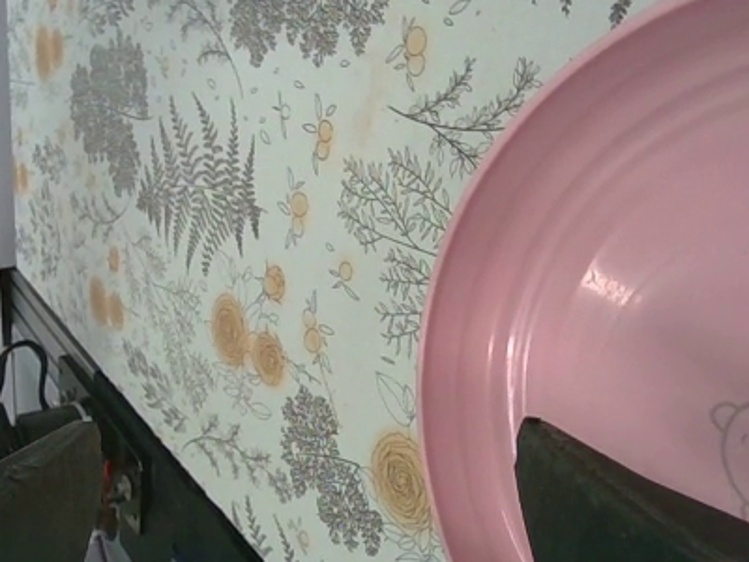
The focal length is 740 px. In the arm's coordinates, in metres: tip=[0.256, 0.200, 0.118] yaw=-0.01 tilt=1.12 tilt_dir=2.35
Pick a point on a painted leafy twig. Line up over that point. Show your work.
Painted leafy twig: at (195, 182)
Where the gripper would land: (587, 377)
Gap right in the image ≈ -0.265 m
Gap up in the image ≈ 0.058 m
Image right, in the arm's axes = (cos(yaw), sin(yaw)) = (cos(-0.01), sin(-0.01)) = (1.000, -0.010)
Image up, in the arm's axes = (-sin(yaw), cos(yaw)) = (0.010, 1.000)
Move = gap right × image right + gap up × image up = -0.265 × (1.000, -0.010) + 0.058 × (0.010, 1.000) = (-0.264, 0.061) m
Goal = tip + move = (0.256, 0.200) + (-0.264, 0.061) = (-0.008, 0.261) m
Length of the move = √((-0.264)² + 0.061²) = 0.271 m
Already lined up (within 0.02 m)? 0.271 ≥ 0.02, so no
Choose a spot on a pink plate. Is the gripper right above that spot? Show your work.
Pink plate: at (675, 278)
Where the gripper would land: (587, 377)
Gap right in the image ≈ 0.023 m
Gap up in the image ≈ 0.029 m
Image right, in the arm's axes = (cos(yaw), sin(yaw)) = (cos(-0.01), sin(-0.01)) = (1.000, -0.010)
Image up, in the arm's axes = (-sin(yaw), cos(yaw)) = (0.010, 1.000)
Move = gap right × image right + gap up × image up = 0.023 × (1.000, -0.010) + 0.029 × (0.010, 1.000) = (0.023, 0.029) m
Goal = tip + move = (0.256, 0.200) + (0.023, 0.029) = (0.279, 0.229) m
Length of the move = √(0.023² + 0.029²) = 0.037 m
Lined up (within 0.02 m)? 0.037 ≥ 0.02, so no
